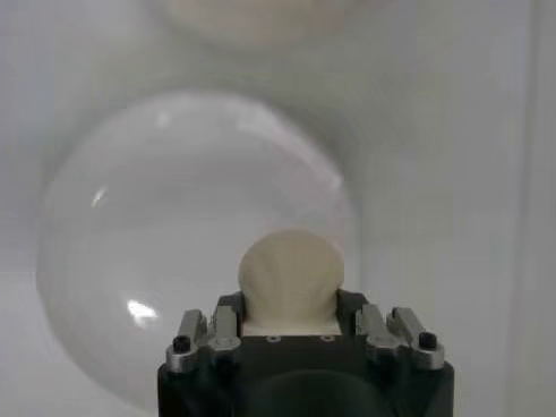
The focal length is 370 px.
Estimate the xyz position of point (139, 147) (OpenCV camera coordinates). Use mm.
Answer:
(-133, -58, 357)

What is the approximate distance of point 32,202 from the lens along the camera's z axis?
0.359 m

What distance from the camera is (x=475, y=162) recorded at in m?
0.429

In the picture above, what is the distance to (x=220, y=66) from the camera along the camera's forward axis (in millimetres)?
385

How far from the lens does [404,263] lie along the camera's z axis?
1.379 feet

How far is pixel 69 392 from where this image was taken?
36.7 cm

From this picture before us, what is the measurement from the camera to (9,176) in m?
0.355

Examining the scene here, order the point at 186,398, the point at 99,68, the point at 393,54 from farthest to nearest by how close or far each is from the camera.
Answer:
the point at 393,54 > the point at 99,68 > the point at 186,398

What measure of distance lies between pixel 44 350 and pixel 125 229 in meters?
0.145

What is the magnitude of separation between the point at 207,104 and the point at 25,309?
0.269 metres

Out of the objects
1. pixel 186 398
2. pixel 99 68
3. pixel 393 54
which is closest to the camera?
pixel 186 398

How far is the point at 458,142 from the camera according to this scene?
42.5cm

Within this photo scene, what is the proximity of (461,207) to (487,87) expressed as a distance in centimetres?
14.1

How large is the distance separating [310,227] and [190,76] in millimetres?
197

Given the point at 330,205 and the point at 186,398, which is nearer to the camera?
the point at 186,398

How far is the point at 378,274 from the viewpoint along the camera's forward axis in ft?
1.364

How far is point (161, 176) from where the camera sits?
0.369 m

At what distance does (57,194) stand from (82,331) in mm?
133

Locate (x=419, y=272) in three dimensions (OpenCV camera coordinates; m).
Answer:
(0.161, 0.073, 0.423)

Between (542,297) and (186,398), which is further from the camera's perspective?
(542,297)

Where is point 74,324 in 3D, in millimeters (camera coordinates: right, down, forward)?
(-196, 112, 353)

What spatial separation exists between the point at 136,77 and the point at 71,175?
11.5cm

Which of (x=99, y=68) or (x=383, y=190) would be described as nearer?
(x=99, y=68)
